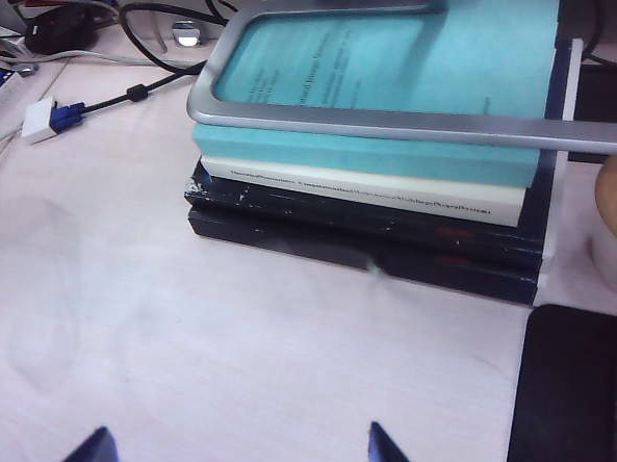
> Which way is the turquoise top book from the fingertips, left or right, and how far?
right 5.4 in
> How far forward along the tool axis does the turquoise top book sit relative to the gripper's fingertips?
11.9 in
